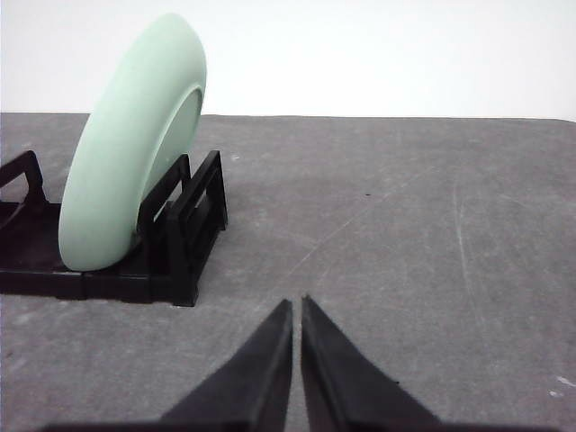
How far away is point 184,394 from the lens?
244mm

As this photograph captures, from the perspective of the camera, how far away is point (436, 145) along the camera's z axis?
0.59 meters

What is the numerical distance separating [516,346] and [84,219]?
28.5 centimetres

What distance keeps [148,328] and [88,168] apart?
0.13m

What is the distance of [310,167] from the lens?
1.731 ft

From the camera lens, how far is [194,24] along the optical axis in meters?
0.66

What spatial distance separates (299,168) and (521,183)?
0.27 m

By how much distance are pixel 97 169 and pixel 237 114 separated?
52.5 centimetres

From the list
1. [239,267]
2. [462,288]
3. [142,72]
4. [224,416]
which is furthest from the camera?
[239,267]

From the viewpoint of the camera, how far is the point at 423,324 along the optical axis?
0.29 meters

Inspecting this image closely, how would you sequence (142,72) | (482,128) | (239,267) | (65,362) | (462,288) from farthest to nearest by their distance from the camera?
(482,128), (239,267), (462,288), (65,362), (142,72)

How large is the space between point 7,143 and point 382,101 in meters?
0.59

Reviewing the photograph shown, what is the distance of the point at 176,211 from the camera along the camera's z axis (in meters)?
0.28

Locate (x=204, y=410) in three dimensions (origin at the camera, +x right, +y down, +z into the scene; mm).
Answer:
(-15, 33, 69)

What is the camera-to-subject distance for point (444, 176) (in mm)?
502

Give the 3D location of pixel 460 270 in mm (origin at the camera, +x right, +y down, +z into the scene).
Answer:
(139, 47, 344)

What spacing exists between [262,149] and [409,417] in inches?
21.01

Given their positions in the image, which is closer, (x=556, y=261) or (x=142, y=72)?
(x=142, y=72)

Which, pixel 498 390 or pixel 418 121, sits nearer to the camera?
pixel 498 390

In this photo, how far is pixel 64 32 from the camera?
67.6cm

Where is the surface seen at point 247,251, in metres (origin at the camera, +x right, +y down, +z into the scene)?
(-0.043, 0.033, 0.369)

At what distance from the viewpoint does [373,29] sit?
64.6cm

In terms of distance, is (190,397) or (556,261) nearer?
(190,397)
